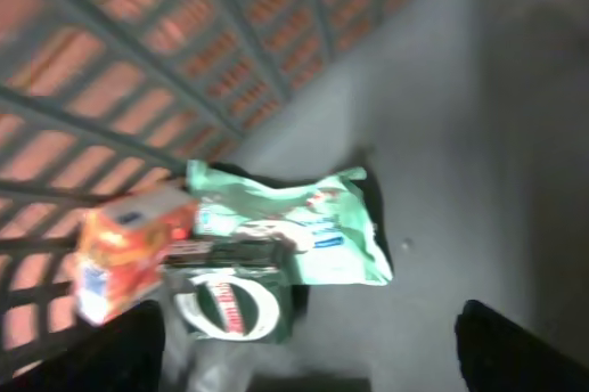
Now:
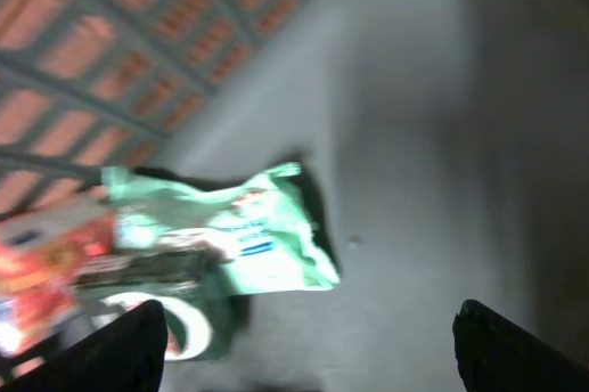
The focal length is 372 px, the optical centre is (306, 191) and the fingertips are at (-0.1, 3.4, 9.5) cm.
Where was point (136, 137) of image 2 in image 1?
[220, 135]
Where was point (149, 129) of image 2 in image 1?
[233, 129]
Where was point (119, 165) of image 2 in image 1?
[200, 159]
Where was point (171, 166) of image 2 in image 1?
[242, 164]
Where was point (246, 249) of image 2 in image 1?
[319, 242]
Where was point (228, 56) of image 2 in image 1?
[309, 67]
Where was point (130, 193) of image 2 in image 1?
[208, 185]
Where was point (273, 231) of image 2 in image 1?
[343, 228]
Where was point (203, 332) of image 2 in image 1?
[273, 315]
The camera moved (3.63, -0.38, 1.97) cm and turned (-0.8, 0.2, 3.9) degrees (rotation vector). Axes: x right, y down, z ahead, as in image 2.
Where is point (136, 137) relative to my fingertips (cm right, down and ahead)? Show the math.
Match in image 1: (220, 135)
Lens distortion: small
With the camera's turn undone = (220, 135) rotated by (0.8, -0.2, -3.9) degrees = (215, 136)
Parallax in x = 215 - 136 = 79 px
Pixels from centre = 215 - 306 = -91 px
Depth = (focal length * move right - pixels from centre * move ahead) / parallax = (372 * 3.63 - (-91) * 1.97) / 79 = (1350.36 - (-179.27)) / 79 = 1529.63 / 79 = 19.4 cm
Right of the camera ~ -9.0 cm
Down from the camera ~ -2.9 cm
Offset = (right, down, depth) - fingertips = (-9.0, -2.9, 19.4) - (-0.1, 3.4, 9.5) = (-8.9, -6.3, 9.9) cm
Would closing now pinch that exact spot? no
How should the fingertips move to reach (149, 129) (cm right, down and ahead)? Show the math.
Match in image 1: (233, 129)
Lens distortion: small
With the camera's turn undone = (233, 129) rotated by (0.8, -0.2, -3.9) degrees = (227, 129)
Parallax in x = 227 - 149 = 78 px
Pixels from centre = 227 - 306 = -79 px
Depth = (focal length * move right - pixels from centre * move ahead) / parallax = (372 * 3.63 - (-79) * 1.97) / 78 = (1350.36 - (-155.63)) / 78 = 1505.99 / 78 = 19.3 cm
Right of the camera = (x - centre x) * depth / focal length = (149 - 306) * 19.3 / 372 = -8.1 cm
Down from the camera = (y - centre y) * depth / focal length = (129 - 191) * 19.3 / 372 = -3.2 cm
Offset = (right, down, depth) - fingertips = (-8.1, -3.2, 19.3) - (-0.1, 3.4, 9.5) = (-8.0, -6.6, 9.8) cm
Would closing now pinch that exact spot? no
